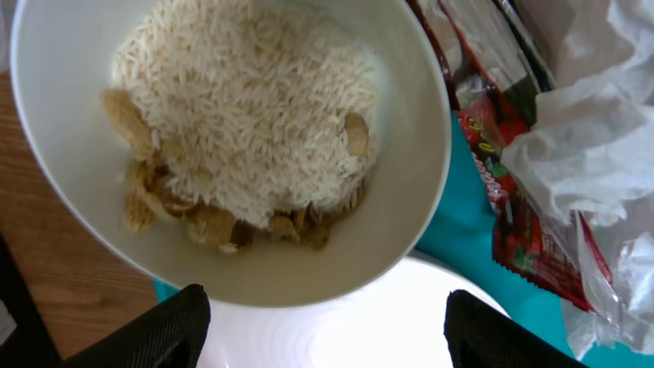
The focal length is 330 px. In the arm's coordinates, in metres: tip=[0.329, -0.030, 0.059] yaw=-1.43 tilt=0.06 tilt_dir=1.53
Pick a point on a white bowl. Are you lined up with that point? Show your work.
White bowl: pixel (68, 35)
Where the gripper would land: (332, 226)
Offset right in the picture ~ -0.070 m
Offset up in the picture ~ 0.069 m
Picture right, in the arm's axes = (cos(yaw), sin(yaw)) = (cos(-1.43), sin(-1.43)) = (0.140, -0.990)
Picture up, in the arm's axes = (-sin(yaw), cos(yaw)) = (0.990, 0.140)
Move = offset right * picture right + offset up * picture up = -0.070 * (0.140, -0.990) + 0.069 * (0.990, 0.140) = (0.059, 0.079) m
New position = tip + move = (0.329, -0.030) + (0.059, 0.079) = (0.388, 0.049) m
Distance to move = sqrt(0.059**2 + 0.079**2) = 0.099 m
Lined up (within 0.02 m)? 0.099 >= 0.02, so no
